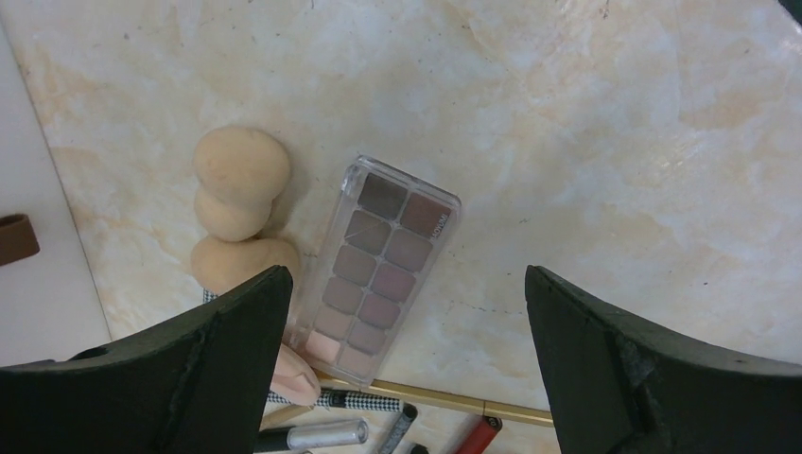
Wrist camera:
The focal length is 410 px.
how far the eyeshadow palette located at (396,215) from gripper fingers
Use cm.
approx 5 cm

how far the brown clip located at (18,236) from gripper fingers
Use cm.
approx 20 cm

